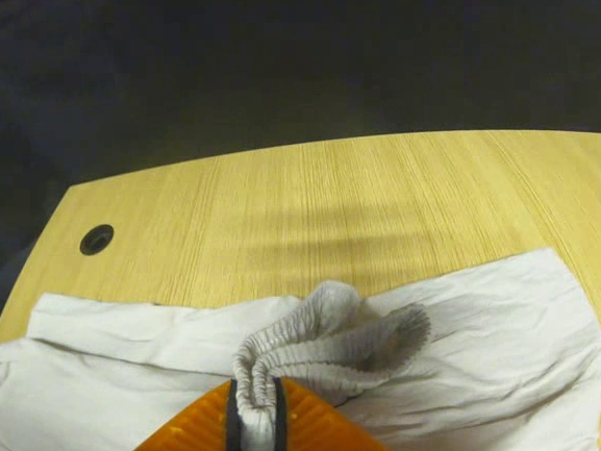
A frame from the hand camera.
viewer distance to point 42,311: 33.3 cm.
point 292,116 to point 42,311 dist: 45.2 cm.
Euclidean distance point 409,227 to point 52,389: 45.6 cm.
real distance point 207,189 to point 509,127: 48.5 cm.
